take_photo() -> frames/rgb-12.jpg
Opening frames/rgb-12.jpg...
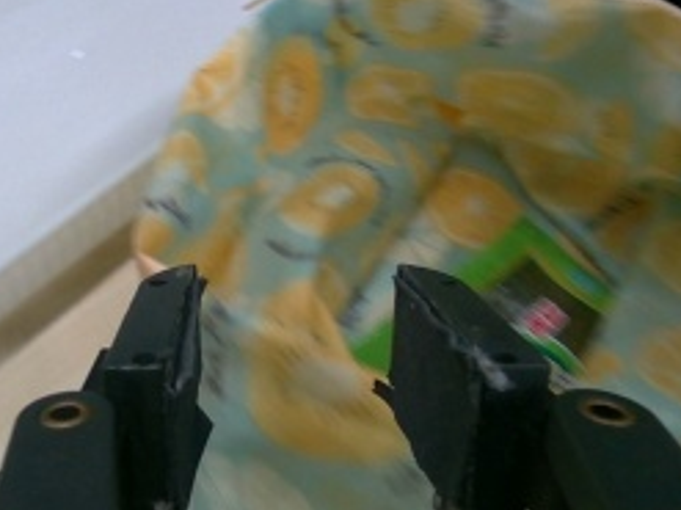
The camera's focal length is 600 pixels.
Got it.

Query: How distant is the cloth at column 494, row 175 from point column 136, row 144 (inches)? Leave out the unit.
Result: 6.8
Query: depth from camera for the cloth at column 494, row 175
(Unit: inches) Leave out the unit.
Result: 11.7
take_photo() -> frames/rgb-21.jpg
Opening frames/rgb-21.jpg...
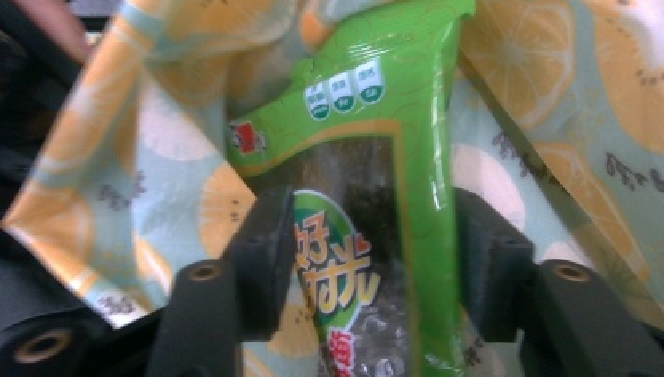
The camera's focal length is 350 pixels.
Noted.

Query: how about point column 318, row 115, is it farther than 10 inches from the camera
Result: No
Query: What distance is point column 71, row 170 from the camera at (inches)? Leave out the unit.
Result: 3.9
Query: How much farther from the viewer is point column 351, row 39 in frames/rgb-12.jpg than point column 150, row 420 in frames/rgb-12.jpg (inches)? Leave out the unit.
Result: 7.3
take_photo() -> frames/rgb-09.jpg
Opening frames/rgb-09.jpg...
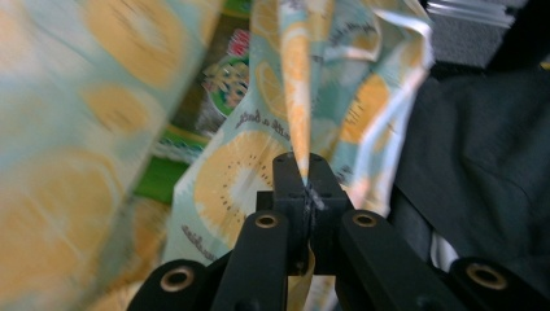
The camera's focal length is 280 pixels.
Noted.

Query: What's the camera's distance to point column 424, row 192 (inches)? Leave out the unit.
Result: 8.4
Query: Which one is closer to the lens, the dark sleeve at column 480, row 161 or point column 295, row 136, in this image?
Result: point column 295, row 136
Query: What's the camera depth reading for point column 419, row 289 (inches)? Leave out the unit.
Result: 1.9
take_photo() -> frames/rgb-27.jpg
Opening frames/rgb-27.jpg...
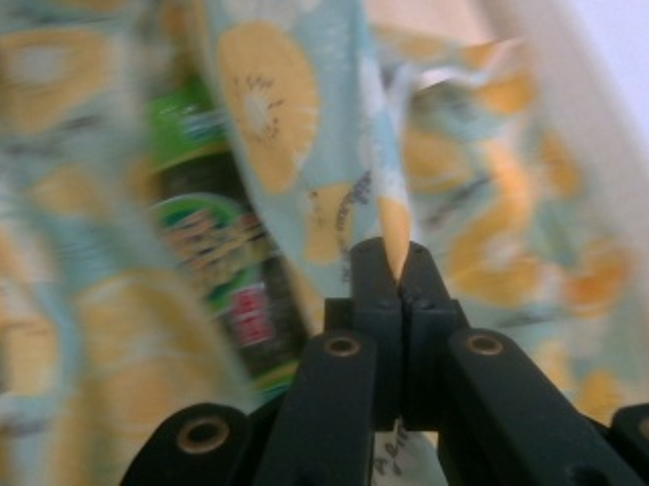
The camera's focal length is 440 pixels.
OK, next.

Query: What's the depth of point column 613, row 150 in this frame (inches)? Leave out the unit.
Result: 7.5
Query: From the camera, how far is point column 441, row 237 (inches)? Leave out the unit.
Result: 7.0
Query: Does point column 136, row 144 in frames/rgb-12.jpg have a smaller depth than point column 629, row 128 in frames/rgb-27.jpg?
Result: No
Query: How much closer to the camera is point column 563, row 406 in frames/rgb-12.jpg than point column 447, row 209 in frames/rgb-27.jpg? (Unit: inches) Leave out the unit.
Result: 4.2
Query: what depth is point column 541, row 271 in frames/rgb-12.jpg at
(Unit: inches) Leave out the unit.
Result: 11.1
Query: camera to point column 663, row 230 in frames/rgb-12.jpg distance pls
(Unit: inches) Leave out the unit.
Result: 10.9
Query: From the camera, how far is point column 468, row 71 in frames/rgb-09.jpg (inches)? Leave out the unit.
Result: 10.6
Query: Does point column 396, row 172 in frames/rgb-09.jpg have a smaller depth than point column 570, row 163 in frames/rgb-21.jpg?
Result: No
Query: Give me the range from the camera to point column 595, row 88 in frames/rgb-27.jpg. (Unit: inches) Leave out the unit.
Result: 7.8
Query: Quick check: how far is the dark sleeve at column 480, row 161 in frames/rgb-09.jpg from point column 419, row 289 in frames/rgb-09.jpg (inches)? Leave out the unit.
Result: 8.2
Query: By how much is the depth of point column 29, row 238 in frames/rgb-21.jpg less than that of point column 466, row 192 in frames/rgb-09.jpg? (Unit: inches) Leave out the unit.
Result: 4.2
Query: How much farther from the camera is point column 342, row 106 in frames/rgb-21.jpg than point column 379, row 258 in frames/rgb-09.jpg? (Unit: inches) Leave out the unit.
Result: 2.1
